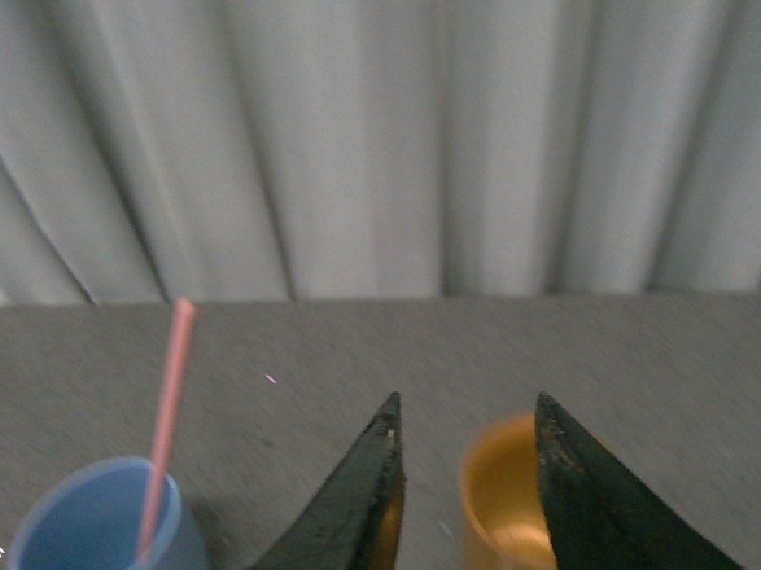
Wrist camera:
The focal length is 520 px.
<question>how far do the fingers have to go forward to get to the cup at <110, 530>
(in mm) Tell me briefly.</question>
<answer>I'd say 109 mm.</answer>
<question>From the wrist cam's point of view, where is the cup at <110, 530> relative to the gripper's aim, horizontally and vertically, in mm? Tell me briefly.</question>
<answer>Just 184 mm to the left and 198 mm down.</answer>
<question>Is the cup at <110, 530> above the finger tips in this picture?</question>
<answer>No.</answer>
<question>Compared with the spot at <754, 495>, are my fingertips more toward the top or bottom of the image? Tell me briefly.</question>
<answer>The fingertips are nearer the top of the image than the spot at <754, 495>.</answer>
